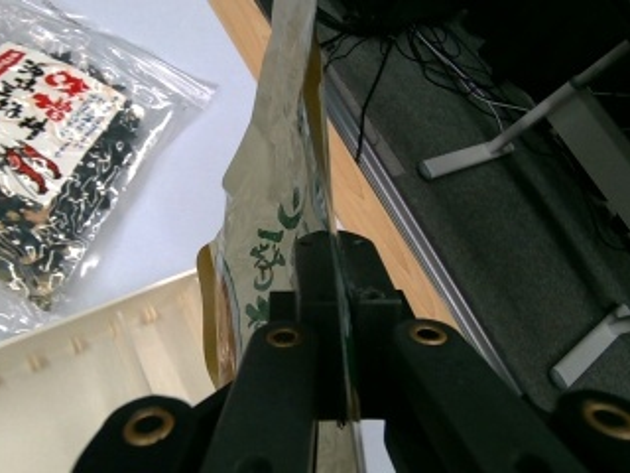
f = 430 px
### Need depth of the tray at pixel (24, 393) from the camera. [cm] Leave out the unit.
25.4

### In this image, is point (493, 109) over 340 centimeters away from the camera? True or false?
false

### From the viewpoint of this shot, is point (63, 101) under 24 centimeters away? True or false?
false

### depth of point (607, 298)
[cm] Leave out the unit.
164.9

### How far away does point (497, 85) sit from the point where this was shot (cm)? Leave out the unit.
193.8

### How much distance separates the camera from point (623, 263) (cm)? Leave out the unit.
178.1

### Depth reading at point (42, 148) (cm)? Leave out the unit.
29.6

